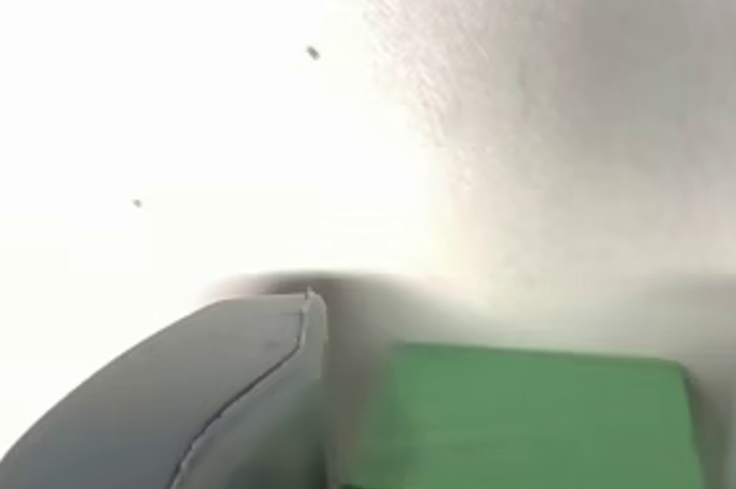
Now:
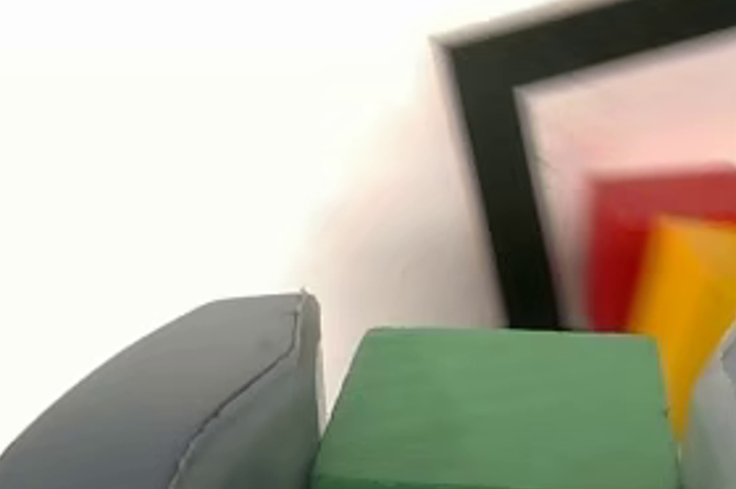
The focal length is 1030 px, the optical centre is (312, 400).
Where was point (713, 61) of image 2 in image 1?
out of view
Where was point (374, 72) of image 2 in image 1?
out of view
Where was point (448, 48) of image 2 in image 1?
out of view
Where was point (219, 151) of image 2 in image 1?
out of view
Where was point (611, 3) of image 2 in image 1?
out of view
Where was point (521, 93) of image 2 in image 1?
out of view
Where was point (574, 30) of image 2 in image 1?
out of view
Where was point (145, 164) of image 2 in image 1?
out of view
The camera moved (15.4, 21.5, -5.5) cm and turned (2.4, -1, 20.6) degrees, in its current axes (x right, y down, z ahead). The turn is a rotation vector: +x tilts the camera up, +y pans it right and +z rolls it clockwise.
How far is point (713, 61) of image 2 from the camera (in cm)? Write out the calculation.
In image 1: out of view, so can't triangulate
Depth by eye ≈ 25.8 cm
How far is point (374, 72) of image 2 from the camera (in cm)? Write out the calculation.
In image 1: out of view, so can't triangulate
Depth by eye ≈ 26.5 cm
